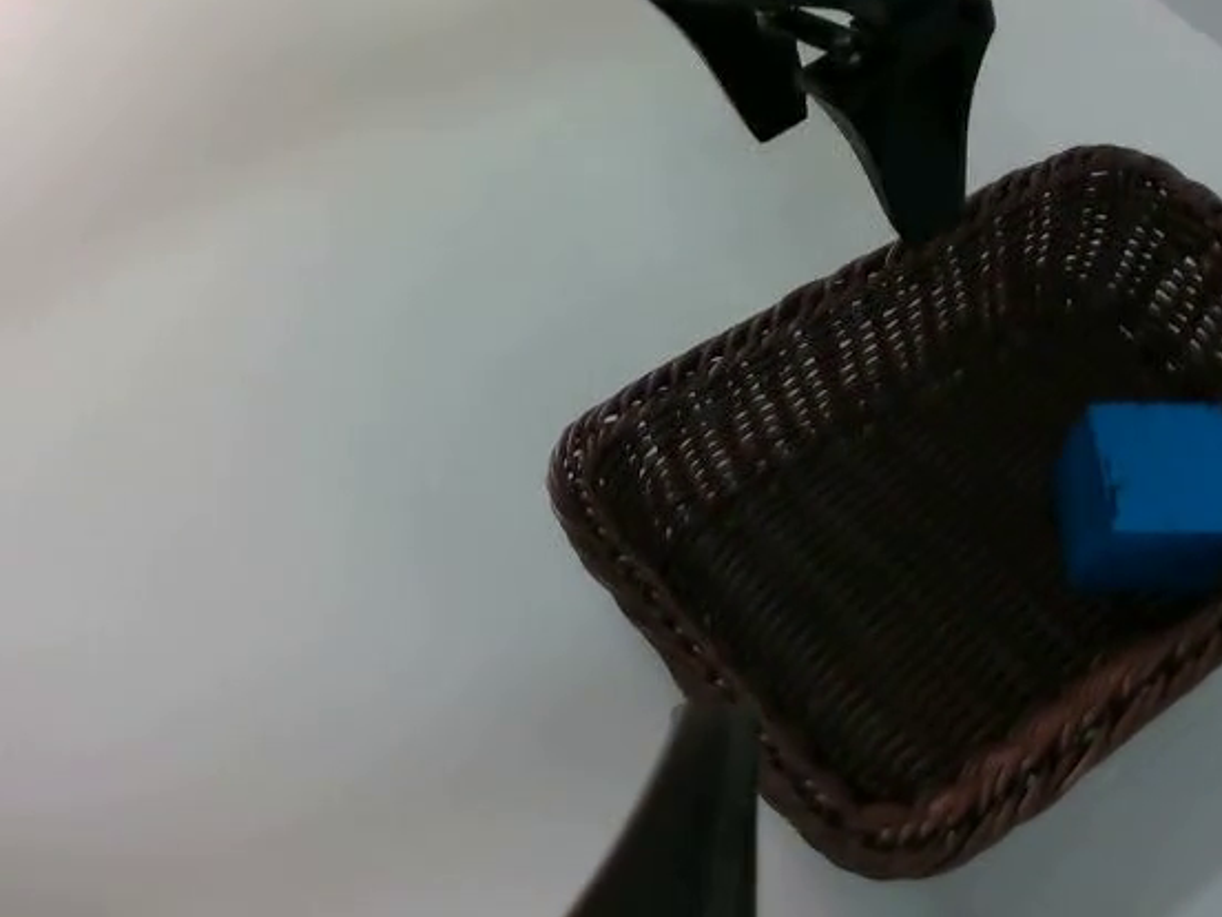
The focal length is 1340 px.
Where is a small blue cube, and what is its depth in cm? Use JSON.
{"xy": [1154, 499], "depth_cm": 45.9}
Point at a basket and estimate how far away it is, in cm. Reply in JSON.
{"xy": [813, 503], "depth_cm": 51.6}
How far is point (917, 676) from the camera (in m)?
0.478
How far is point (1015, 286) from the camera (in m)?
0.563
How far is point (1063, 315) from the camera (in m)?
0.576
